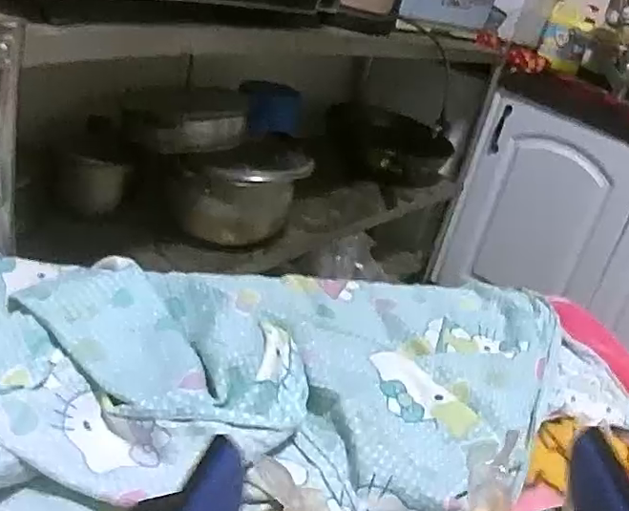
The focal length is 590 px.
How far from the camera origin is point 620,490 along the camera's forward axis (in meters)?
0.09

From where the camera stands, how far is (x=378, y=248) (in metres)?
1.46

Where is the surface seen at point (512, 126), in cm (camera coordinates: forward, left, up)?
(136.5, -47.5, 32.3)

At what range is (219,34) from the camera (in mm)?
630

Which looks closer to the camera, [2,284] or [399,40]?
[2,284]

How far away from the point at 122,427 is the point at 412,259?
4.016 feet

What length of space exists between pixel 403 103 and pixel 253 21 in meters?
0.88

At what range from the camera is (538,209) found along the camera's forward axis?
138.1 centimetres

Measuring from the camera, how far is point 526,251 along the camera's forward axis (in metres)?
1.43

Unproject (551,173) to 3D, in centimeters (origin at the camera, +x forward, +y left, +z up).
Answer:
(133.4, -56.5, 20.6)

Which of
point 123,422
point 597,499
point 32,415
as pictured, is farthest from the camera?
point 123,422

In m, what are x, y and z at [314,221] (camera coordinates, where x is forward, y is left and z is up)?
(1.071, 0.000, 0.063)

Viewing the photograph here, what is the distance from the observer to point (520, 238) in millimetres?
1433

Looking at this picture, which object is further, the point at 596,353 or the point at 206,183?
the point at 206,183

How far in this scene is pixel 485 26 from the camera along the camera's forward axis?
1.32 m

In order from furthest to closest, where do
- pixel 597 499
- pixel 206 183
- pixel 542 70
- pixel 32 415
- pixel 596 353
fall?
1. pixel 542 70
2. pixel 206 183
3. pixel 596 353
4. pixel 32 415
5. pixel 597 499

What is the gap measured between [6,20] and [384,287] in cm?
46.5

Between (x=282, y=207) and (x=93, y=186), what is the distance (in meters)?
0.30

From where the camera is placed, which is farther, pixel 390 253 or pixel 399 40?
pixel 390 253

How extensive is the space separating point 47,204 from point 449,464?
73.1cm

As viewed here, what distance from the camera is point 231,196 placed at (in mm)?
847

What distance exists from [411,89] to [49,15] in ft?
3.74

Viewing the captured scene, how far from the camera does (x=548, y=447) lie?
45.7cm
